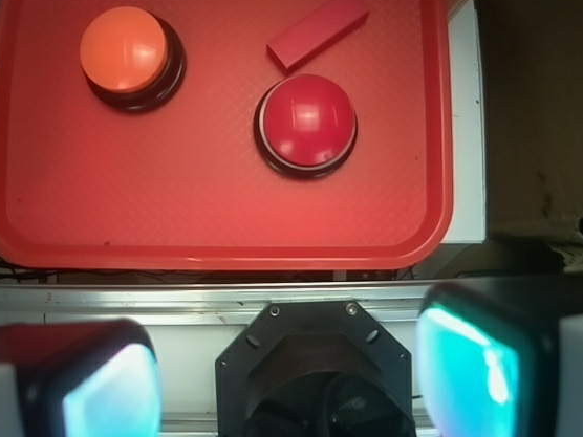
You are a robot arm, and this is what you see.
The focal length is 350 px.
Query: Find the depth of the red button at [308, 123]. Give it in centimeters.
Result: about 26.7 cm
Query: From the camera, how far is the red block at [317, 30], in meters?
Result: about 0.289 m
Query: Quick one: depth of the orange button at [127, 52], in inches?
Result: about 10.2 in
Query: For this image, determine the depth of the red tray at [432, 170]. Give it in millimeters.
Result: about 299 mm
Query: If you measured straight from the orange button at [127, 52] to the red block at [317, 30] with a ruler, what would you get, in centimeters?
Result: about 15.6 cm
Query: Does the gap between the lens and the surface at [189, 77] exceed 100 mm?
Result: yes
